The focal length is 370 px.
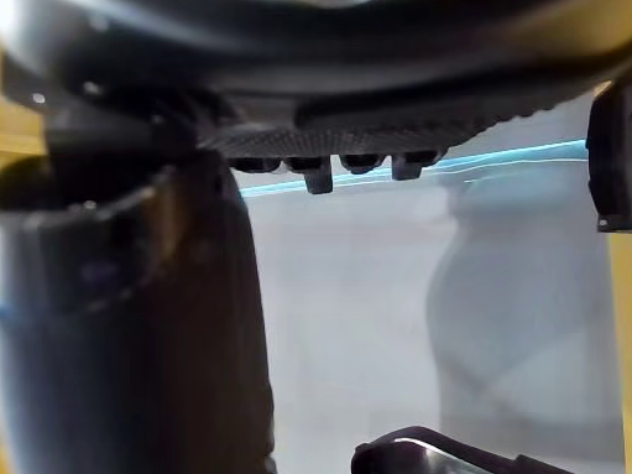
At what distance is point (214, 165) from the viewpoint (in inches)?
2.39

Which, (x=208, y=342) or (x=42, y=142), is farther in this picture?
(x=42, y=142)

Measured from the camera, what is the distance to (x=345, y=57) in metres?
0.060

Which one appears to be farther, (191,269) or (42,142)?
(42,142)

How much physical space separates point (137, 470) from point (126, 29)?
0.192 ft

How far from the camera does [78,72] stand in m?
0.051

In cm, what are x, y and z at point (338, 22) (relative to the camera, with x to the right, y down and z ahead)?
(0.3, -3.2, 5.7)

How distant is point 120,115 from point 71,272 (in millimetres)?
25

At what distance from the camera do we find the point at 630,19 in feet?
0.185

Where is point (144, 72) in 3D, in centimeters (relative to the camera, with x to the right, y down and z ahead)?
(-2.5, -2.4, 5.3)

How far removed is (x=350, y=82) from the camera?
0.064m

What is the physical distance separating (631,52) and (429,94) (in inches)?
1.62

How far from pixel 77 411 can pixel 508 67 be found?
0.242 ft

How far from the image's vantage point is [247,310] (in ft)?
0.209

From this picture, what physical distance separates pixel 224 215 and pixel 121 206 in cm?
1.8

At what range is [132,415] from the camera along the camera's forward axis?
46mm

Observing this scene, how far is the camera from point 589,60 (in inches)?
2.27

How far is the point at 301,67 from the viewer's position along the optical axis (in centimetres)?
6.0

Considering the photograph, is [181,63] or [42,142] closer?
[181,63]

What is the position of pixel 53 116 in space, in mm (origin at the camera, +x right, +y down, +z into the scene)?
(-36, -16, 50)

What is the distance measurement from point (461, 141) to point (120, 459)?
0.271 ft
